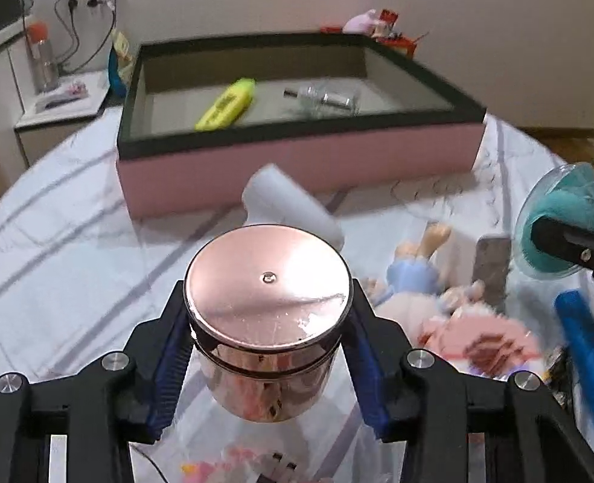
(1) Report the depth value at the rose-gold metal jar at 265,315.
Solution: ~9.2 cm
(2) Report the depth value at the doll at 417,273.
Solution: ~18.2 cm
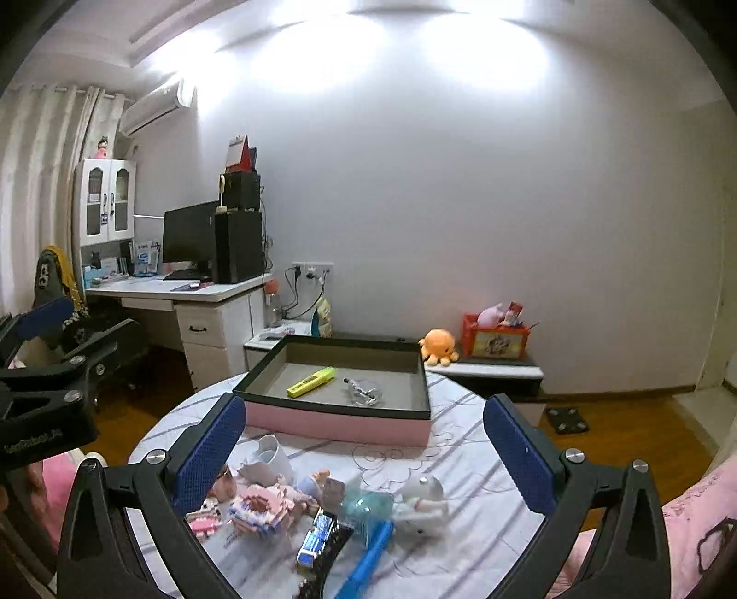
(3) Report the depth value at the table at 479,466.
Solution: ~30.2 cm
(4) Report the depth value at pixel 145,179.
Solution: ~161.8 cm
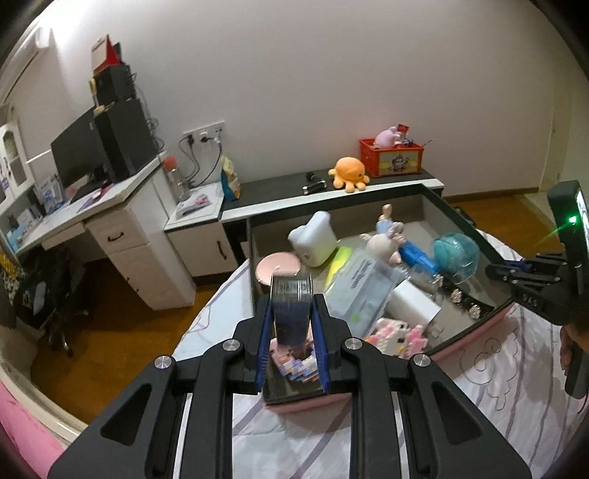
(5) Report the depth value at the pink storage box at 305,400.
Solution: ~13.0 cm
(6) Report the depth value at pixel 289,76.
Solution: ~92.9 cm
